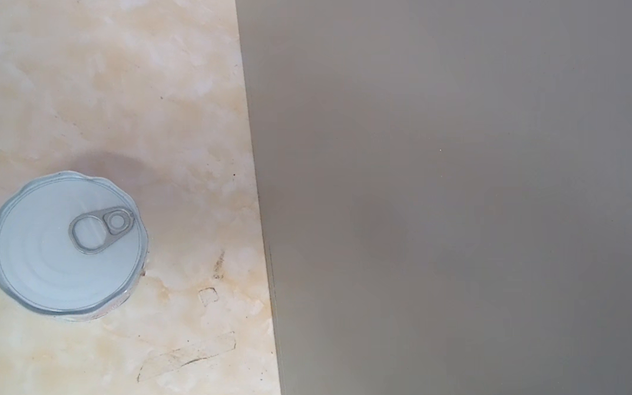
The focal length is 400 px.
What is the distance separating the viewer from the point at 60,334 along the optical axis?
240mm

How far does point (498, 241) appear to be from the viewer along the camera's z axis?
0.404 feet

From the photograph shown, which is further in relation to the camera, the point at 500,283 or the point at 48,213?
the point at 48,213

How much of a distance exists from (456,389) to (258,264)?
0.197 meters

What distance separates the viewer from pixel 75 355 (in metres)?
0.240

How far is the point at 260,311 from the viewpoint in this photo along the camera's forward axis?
11.84 inches

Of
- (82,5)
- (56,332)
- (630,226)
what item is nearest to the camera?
(630,226)

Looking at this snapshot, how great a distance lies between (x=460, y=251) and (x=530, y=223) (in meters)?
0.028

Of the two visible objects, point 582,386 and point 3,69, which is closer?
point 582,386

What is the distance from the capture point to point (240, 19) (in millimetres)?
356

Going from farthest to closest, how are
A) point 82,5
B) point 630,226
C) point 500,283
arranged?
point 82,5, point 500,283, point 630,226

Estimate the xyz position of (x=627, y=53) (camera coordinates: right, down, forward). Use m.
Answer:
(0.070, -0.030, 0.094)

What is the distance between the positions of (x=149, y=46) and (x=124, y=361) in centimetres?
22.6

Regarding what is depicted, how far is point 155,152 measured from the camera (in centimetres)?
29.9

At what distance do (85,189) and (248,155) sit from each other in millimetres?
141

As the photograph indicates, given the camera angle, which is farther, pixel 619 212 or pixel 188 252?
pixel 188 252

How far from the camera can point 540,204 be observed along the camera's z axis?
11.1 centimetres

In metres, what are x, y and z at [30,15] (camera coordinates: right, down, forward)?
(-0.208, -0.122, 0.286)

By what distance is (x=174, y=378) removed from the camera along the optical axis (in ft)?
0.856

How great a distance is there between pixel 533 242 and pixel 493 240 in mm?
13

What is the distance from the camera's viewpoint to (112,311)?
256mm

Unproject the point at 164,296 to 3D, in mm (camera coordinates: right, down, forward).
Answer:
(-108, 66, 273)

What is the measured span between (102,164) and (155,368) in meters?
0.140
